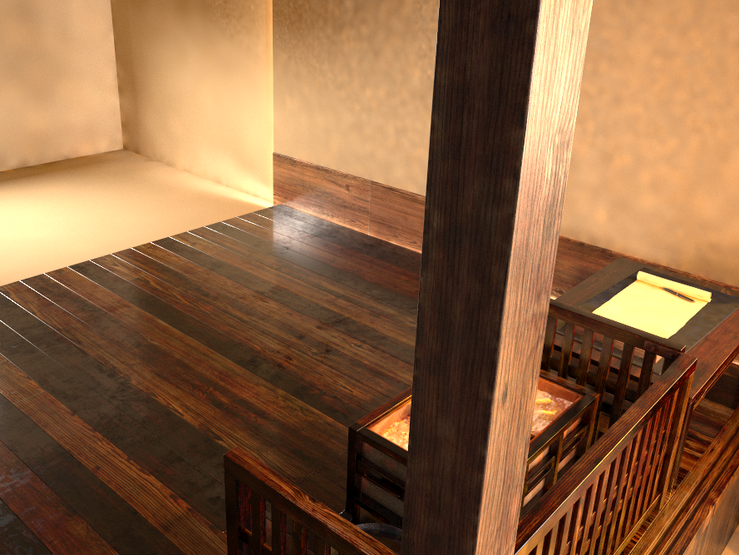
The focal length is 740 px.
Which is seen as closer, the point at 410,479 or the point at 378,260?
the point at 410,479

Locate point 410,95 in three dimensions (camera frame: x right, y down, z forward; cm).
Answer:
(21, -92, 370)

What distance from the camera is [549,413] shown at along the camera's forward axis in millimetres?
2179

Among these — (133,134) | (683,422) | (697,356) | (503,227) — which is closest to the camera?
(503,227)

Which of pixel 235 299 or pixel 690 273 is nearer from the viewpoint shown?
pixel 690 273

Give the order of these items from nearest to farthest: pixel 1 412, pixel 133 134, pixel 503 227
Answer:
pixel 503 227 < pixel 1 412 < pixel 133 134

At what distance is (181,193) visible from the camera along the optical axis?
190 inches

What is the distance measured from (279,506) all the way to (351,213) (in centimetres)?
284

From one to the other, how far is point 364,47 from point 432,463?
3.24 metres

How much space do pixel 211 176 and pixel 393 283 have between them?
6.77 feet

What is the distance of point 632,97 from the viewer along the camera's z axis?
297cm

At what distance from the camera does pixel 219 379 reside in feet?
9.02

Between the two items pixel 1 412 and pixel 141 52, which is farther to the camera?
pixel 141 52

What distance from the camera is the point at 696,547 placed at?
218 centimetres

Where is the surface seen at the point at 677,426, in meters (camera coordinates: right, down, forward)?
(0.86, 0.41, 2.08)

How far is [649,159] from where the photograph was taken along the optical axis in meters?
3.00

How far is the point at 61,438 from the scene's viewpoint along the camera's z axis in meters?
2.40

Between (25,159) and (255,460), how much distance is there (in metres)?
4.37

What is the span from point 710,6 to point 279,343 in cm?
208

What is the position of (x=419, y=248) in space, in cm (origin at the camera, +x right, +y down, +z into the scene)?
(27, -16, 394)

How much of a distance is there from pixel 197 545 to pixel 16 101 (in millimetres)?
4024

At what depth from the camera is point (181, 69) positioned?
16.2 feet

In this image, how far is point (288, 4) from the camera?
160 inches
